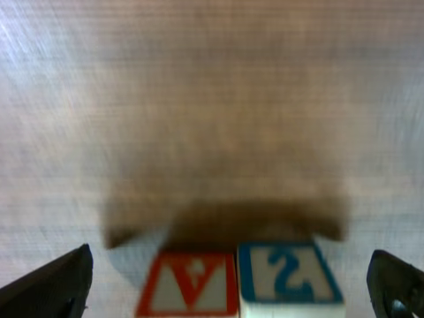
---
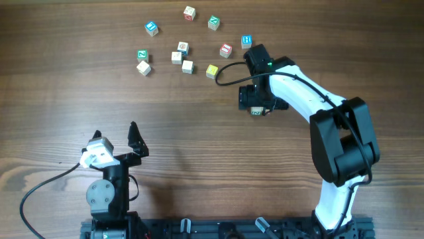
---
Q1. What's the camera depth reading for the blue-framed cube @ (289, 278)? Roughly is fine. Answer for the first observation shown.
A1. 83 mm

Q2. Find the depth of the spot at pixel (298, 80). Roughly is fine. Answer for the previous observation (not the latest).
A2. 85 mm

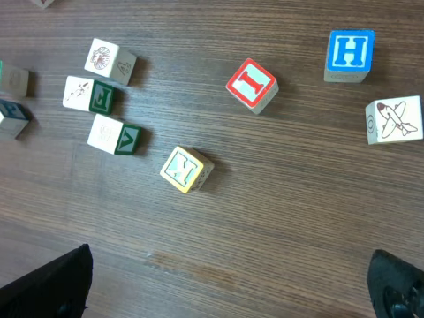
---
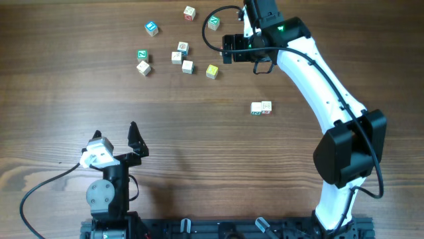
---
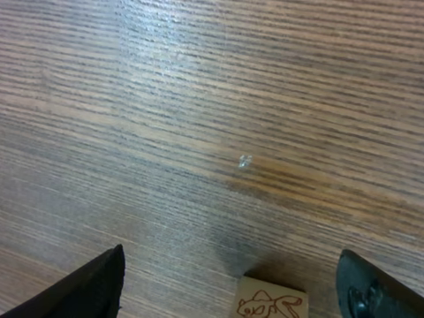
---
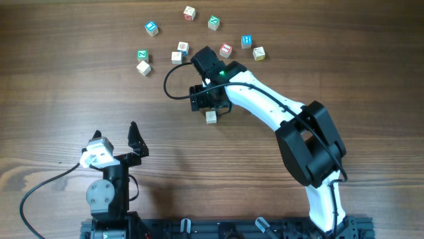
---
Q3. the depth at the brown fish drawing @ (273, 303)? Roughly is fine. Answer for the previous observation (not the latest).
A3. 117 mm

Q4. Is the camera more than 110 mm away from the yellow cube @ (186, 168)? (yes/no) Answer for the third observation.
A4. yes

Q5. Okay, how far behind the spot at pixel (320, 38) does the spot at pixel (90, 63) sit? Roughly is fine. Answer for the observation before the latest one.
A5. 32 mm

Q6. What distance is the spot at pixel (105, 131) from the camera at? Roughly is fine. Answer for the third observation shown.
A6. 264 mm

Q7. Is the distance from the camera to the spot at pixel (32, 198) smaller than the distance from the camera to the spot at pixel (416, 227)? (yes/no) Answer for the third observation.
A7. no

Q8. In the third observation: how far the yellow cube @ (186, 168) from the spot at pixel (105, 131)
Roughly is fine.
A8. 85 mm

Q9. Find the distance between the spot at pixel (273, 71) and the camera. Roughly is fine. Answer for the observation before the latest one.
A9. 108 mm

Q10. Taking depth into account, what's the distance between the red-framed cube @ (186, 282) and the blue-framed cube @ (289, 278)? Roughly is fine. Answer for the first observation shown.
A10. 31 mm

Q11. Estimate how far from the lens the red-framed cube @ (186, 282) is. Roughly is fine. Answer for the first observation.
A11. 89 mm

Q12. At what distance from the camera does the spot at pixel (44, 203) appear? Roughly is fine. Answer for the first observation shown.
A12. 102 mm

